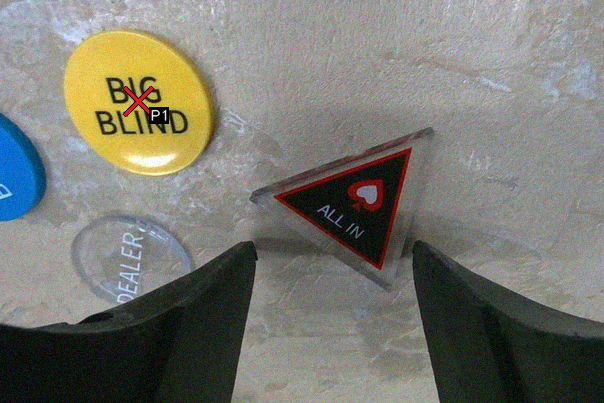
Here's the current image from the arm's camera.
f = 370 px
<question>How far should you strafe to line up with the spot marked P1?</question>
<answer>0.066 m to the left</answer>
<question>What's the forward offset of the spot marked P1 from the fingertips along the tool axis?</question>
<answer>0.028 m</answer>
